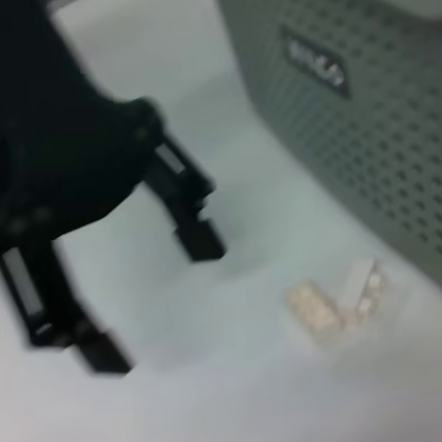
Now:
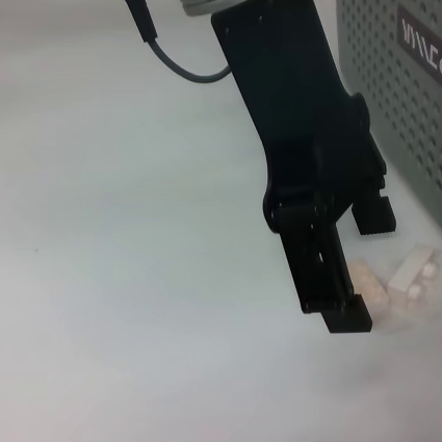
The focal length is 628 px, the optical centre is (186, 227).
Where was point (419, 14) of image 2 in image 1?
[298, 28]
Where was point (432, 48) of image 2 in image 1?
[321, 58]
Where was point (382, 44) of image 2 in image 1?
[275, 66]
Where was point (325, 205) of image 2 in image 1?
moved
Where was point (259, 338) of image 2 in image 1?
[219, 391]
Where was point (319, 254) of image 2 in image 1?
moved
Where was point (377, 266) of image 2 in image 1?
[323, 288]
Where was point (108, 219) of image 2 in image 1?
hidden
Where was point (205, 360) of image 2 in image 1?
[166, 428]
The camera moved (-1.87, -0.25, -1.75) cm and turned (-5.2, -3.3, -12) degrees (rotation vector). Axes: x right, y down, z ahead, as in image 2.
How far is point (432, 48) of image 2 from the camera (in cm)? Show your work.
In image 1: (321, 58)
Lens distortion: small
With the camera's turn undone = (321, 58) rotated by (5.2, 3.3, 12) degrees = (403, 30)
Disparity in x = 403 - 432 = -29 px
Pixels from centre = 403 - 186 = 217 px
Depth = (focal length × move right - pixels from centre × move ahead) / disparity = (628 × (-1.87) - 217 × (-1.75)) / (-29) = (-1174.36 - (-379.75)) / (-29) = -794.61 / (-29) = 27.4 cm
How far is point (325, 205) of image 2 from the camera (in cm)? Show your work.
In image 1: it moved, so can't triangulate
Depth ≈ 23.0 cm
